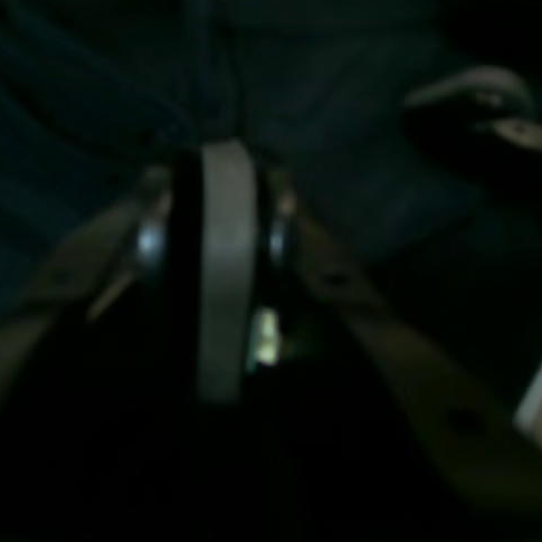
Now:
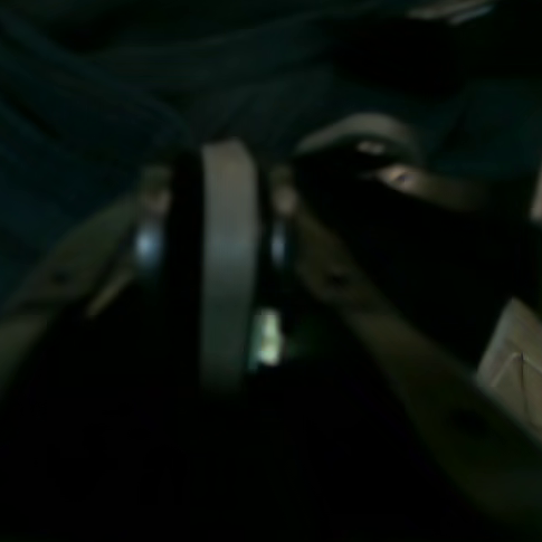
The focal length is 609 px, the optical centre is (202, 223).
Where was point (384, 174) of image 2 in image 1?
[500, 126]
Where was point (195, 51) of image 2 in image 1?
out of view
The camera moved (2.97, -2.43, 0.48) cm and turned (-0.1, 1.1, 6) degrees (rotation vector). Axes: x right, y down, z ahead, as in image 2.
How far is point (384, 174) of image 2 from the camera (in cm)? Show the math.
Same point in image 1: (500, 126)
Lens distortion: small
With the camera's turn undone = (500, 126) rotated by (0.1, -1.1, -6) degrees = (474, 96)
Shift in x = 474 - 384 = 90 px
Pixels from centre = 474 - 202 = 272 px
Depth = (focal length × move right - pixels from centre × move ahead) / shift = (609 × 2.97 - 272 × 0.48) / 90 = (1808.73 - 130.56) / 90 = 1678.17 / 90 = 18.6 cm
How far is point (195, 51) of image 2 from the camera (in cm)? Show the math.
Same point in image 1: out of view, so can't triangulate
Depth by eye ≈ 20.5 cm
